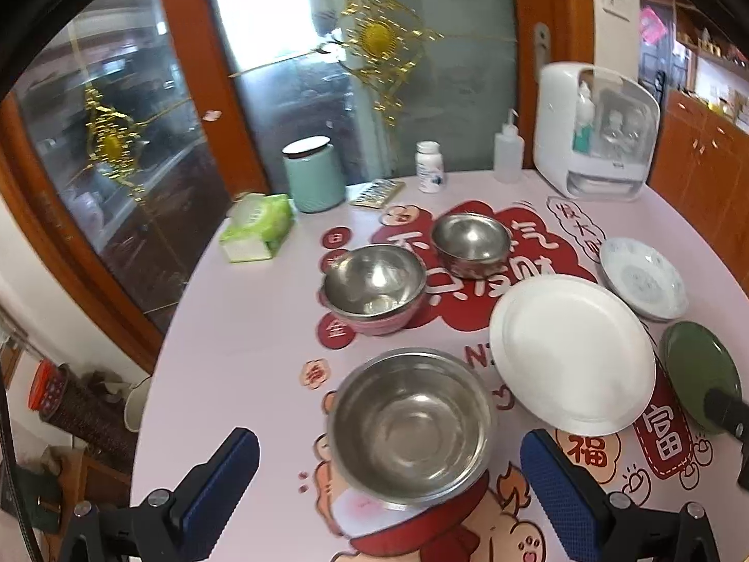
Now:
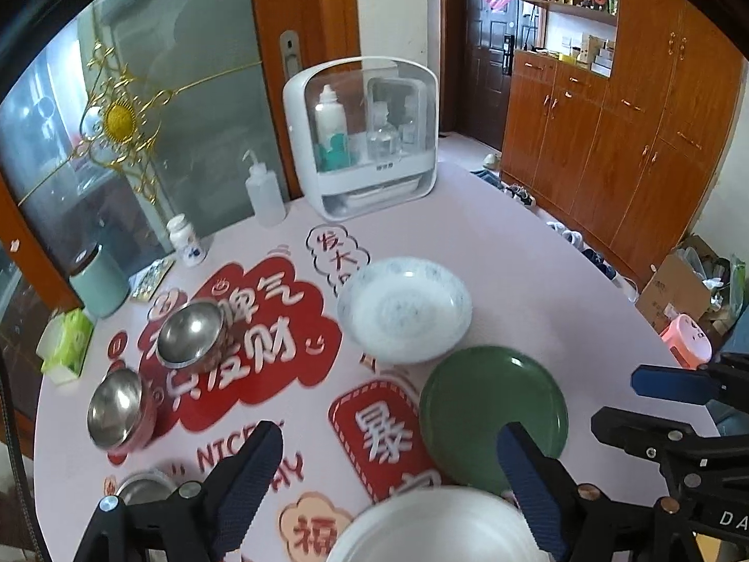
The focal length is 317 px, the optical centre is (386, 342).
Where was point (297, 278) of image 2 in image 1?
[548, 231]
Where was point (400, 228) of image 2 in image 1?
[620, 220]
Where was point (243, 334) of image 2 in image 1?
[508, 259]
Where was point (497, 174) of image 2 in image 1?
hidden
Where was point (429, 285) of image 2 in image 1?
[654, 268]
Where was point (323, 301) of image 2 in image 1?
[577, 255]
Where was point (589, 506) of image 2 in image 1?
on the gripper
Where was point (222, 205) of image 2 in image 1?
[453, 152]
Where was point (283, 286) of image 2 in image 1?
[538, 233]
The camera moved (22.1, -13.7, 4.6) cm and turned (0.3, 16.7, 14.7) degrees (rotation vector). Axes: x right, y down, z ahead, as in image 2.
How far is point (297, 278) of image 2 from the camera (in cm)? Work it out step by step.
Match in image 1: (548, 231)
Lens distortion: too large to triangulate
Depth by eye ≈ 48.5 cm
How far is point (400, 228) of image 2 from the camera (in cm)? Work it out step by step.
Match in image 1: (620, 220)
Lens distortion: too large to triangulate
Depth by eye ≈ 54.6 cm
